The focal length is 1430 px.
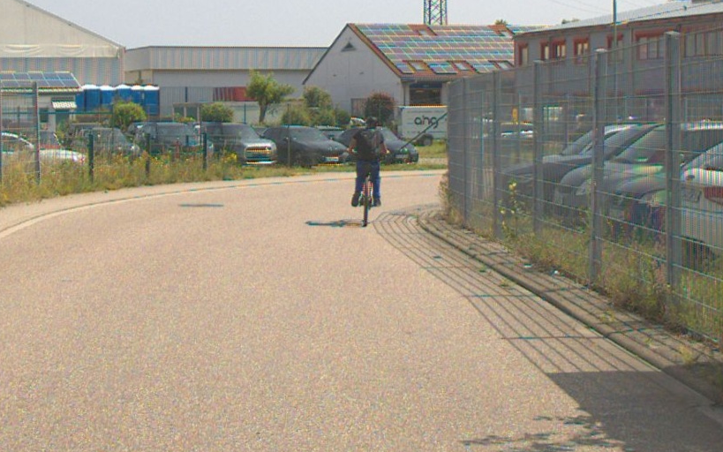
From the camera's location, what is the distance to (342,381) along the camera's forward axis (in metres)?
8.35

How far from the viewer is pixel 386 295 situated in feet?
41.2

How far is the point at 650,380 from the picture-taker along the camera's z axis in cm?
864

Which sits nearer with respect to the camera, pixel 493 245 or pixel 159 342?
pixel 159 342

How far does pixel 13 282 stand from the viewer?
13.0 m

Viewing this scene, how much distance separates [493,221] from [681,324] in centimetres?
797

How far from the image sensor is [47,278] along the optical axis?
13437 mm

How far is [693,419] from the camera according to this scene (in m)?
7.58

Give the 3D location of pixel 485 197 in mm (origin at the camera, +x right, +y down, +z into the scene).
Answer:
(1666, -376, 19267)

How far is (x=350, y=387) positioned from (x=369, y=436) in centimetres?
119

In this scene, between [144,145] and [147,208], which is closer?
[147,208]

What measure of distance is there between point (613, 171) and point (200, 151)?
23.2m

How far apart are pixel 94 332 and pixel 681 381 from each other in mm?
4057

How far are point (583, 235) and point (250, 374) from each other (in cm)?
588

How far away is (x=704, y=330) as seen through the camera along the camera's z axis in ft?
33.3

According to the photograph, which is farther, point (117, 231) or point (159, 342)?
point (117, 231)

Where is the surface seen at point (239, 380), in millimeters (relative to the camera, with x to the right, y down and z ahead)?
(-716, 860, 8424)

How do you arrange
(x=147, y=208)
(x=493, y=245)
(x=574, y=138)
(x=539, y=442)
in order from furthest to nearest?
(x=147, y=208)
(x=493, y=245)
(x=574, y=138)
(x=539, y=442)

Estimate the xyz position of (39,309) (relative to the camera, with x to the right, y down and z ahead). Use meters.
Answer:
(-2.54, 0.63, 11.18)

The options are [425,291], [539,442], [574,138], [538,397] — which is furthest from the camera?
[574,138]

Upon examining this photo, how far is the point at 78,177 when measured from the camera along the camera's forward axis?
28759 millimetres

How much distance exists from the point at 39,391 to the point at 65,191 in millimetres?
19862

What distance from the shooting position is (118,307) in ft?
37.7
